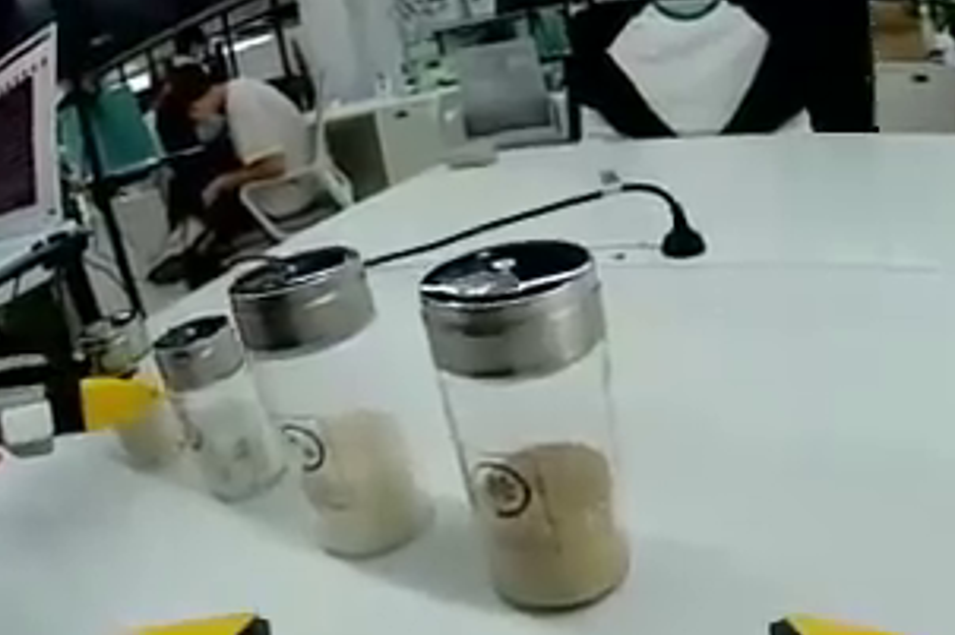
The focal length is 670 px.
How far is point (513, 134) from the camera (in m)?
3.402
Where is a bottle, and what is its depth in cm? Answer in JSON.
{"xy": [513, 320], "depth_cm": 17.7}
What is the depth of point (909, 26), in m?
2.220
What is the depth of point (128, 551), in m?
0.284
